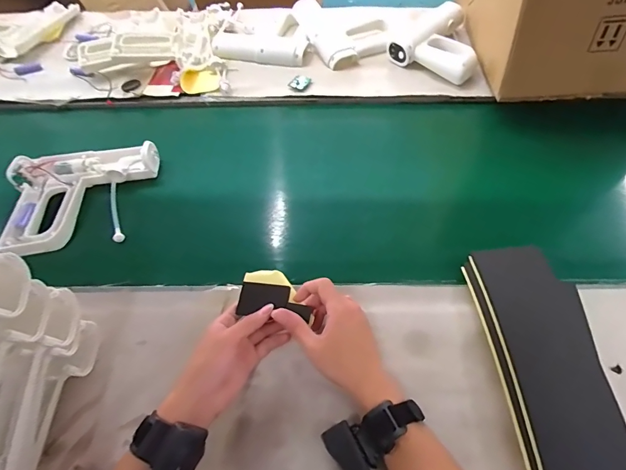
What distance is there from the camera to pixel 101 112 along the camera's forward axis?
836 mm

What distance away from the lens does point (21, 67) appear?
85.9 centimetres

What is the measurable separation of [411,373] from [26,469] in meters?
0.397

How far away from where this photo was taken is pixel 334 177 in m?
0.655

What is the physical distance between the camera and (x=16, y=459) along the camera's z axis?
38.3 centimetres

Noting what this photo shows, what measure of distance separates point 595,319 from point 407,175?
0.378m

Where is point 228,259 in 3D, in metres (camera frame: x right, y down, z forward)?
(-0.120, 0.036, 0.561)

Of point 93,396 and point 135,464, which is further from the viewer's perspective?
point 93,396

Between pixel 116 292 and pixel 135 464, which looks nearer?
pixel 135 464

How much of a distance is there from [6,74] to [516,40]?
1.020 meters

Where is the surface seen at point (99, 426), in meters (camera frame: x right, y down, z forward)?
(-0.235, 0.214, 0.445)

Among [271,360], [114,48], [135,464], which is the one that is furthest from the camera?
[114,48]

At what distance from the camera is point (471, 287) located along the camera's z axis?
0.466 m

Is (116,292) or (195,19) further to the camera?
(195,19)

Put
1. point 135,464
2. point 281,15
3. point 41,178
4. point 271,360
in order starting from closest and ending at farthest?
1. point 135,464
2. point 271,360
3. point 41,178
4. point 281,15

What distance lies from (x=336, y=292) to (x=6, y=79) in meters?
0.901

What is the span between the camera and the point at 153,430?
377 mm

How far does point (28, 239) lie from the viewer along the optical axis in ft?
1.952

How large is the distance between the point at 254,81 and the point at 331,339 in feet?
1.930

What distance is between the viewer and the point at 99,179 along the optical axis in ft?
2.162

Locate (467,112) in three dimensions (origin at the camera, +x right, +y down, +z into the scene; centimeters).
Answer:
(30.5, -24.1, 70.3)

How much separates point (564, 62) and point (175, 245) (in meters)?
0.683

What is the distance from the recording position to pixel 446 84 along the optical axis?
0.708 meters
